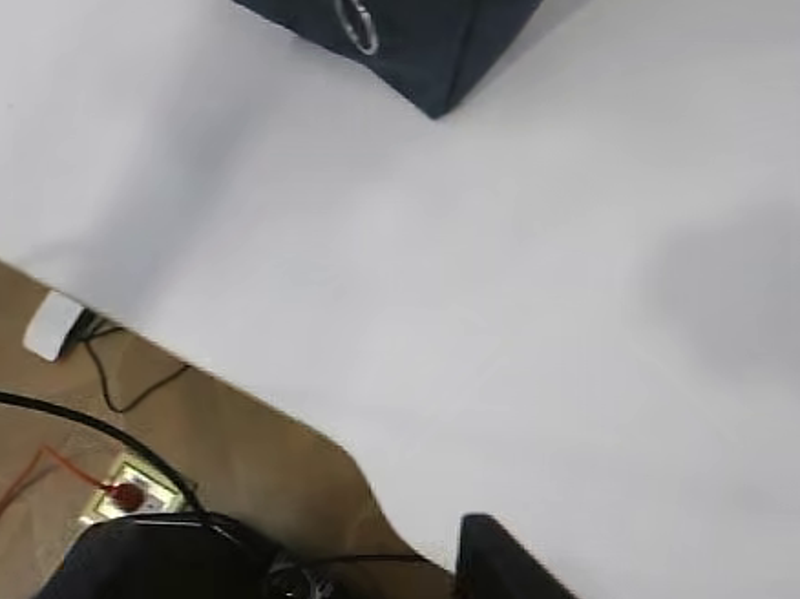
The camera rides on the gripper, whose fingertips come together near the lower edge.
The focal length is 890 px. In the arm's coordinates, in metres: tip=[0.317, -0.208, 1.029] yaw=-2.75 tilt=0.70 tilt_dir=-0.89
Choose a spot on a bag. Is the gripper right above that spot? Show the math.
Bag: pixel (430, 39)
Going straight down, the gripper lands at: (435, 596)
Error right in the picture ≈ 0.013 m
Error up in the picture ≈ 0.224 m
Picture right, in the arm's axes = (cos(yaw), sin(yaw)) = (cos(-2.75), sin(-2.75)) = (-0.924, -0.382)
Picture up, in the arm's axes = (-sin(yaw), cos(yaw)) = (0.382, -0.924)
Move = error right × picture right + error up × picture up = 0.013 × (-0.924, -0.382) + 0.224 × (0.382, -0.924) = (0.074, -0.212) m
Goal = tip + move = (0.317, -0.208) + (0.074, -0.212) = (0.391, -0.420) m
Length of the move = √(0.074² + (-0.212)²) = 0.225 m
Lined up (within 0.02 m)? 0.225 ≥ 0.02, so no
